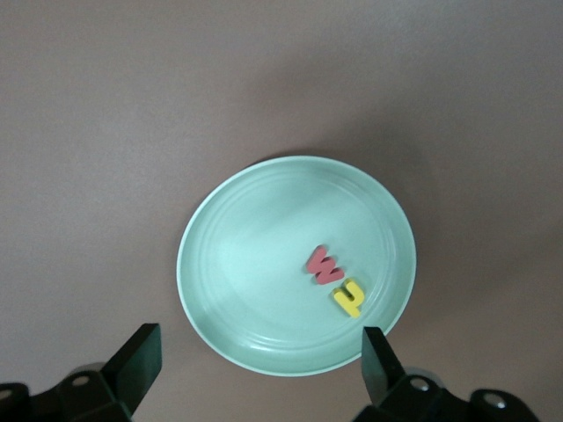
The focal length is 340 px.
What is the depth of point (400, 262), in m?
0.296
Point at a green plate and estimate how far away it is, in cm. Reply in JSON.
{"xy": [252, 301], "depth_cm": 31.1}
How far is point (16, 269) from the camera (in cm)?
29.0
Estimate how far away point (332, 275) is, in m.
0.303
